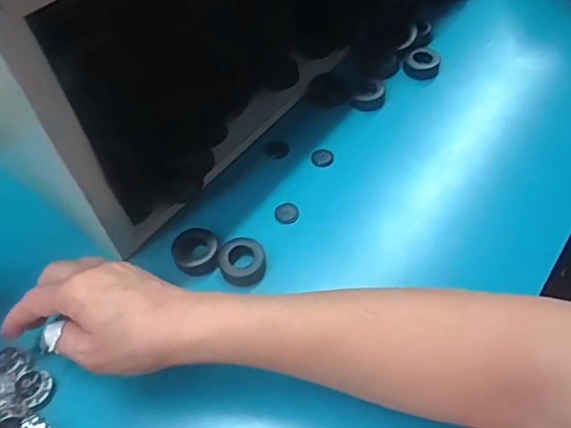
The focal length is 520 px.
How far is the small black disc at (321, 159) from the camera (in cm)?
49.4
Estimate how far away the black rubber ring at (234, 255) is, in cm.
40.9
